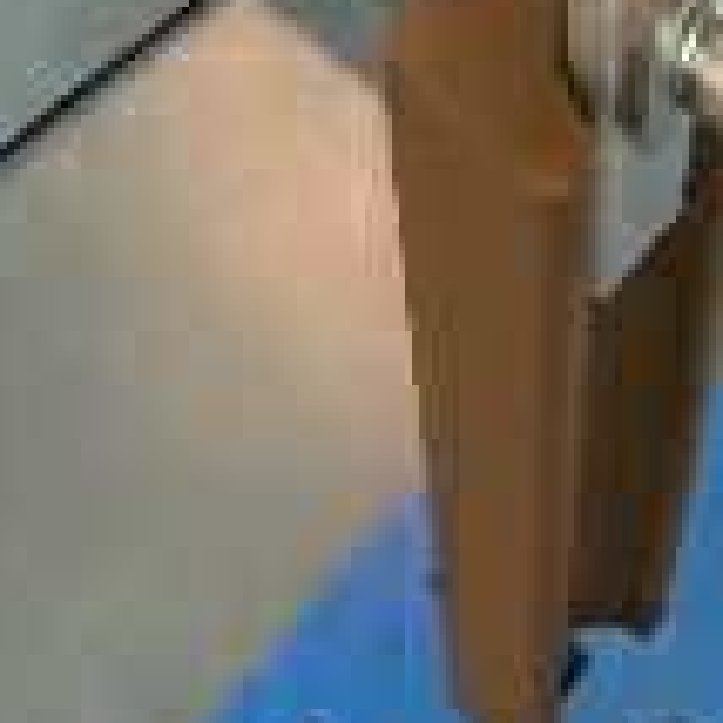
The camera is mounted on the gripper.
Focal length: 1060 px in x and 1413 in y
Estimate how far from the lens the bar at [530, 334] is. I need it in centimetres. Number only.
13.2
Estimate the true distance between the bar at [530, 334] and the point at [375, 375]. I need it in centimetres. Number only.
32.7
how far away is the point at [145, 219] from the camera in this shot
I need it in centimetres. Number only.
50.5
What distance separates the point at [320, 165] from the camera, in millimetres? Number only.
514
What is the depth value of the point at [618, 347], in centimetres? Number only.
17.0
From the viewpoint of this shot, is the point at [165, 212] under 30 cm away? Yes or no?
no
